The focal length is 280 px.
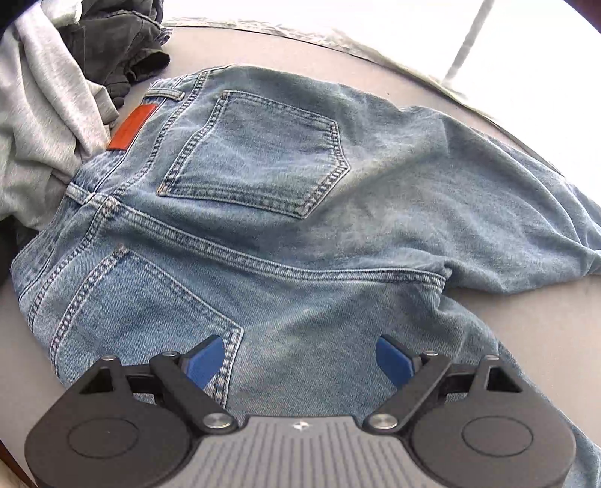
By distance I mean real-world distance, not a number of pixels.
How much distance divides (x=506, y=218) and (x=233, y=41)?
0.488 meters

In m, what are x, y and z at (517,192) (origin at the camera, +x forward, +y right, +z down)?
(0.252, 0.263, -0.096)

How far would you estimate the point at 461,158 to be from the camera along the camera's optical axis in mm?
253

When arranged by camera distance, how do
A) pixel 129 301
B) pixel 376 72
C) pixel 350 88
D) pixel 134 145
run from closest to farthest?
pixel 129 301 → pixel 134 145 → pixel 350 88 → pixel 376 72

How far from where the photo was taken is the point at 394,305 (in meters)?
0.174

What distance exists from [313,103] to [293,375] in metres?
0.232

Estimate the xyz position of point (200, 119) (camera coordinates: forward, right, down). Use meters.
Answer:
(0.210, -0.091, -0.136)

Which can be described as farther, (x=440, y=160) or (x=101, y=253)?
(x=440, y=160)

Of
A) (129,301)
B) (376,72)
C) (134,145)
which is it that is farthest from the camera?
(376,72)

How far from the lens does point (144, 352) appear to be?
0.514ft

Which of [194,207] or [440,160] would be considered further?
[440,160]

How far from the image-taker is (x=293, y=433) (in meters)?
0.055

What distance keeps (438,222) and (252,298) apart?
0.547ft

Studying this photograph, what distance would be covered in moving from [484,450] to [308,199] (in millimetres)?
181

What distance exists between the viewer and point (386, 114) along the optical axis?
24.8cm

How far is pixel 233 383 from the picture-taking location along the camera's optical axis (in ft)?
0.534

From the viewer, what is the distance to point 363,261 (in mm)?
188

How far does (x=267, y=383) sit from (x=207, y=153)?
6.88 inches

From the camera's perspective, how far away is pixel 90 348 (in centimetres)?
14.6

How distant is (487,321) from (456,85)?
35.0cm

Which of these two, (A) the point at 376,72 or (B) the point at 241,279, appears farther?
(A) the point at 376,72

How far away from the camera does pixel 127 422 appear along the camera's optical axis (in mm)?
51

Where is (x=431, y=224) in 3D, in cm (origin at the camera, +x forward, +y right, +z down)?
(21.5, 11.0, -4.0)
